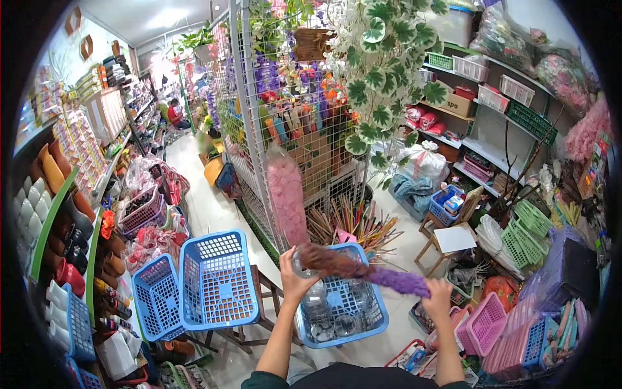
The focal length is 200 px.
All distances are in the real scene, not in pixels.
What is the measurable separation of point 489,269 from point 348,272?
5.165 feet

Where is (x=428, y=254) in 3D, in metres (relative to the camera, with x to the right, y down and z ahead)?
(1.087, 0.597, 1.621)

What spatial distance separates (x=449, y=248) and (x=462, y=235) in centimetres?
16.9

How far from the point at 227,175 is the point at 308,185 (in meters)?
0.885

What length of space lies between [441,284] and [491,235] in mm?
1197

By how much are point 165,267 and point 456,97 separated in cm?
278.9

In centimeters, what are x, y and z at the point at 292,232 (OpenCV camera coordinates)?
(-11.3, 19.7, 96.8)

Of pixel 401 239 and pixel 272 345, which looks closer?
pixel 272 345

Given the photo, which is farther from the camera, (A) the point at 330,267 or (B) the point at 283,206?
(B) the point at 283,206

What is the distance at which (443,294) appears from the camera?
0.373 m

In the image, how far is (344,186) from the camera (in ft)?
4.472

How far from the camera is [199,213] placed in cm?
201.6

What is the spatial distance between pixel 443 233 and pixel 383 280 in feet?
3.806

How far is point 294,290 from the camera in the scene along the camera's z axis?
443mm

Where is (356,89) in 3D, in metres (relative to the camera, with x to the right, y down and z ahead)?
(0.119, -0.303, 0.518)

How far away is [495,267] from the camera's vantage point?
3.286 ft

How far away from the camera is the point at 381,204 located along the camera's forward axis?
1.972m

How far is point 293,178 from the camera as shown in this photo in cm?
85.3

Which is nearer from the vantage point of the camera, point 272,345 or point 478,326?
point 272,345

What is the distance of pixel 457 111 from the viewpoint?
1.553 meters

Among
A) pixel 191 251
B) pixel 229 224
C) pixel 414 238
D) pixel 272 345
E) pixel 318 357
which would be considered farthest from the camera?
pixel 229 224

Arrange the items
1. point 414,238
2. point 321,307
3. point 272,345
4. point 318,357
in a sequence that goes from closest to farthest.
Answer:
point 272,345
point 321,307
point 318,357
point 414,238

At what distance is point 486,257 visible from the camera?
118.9cm
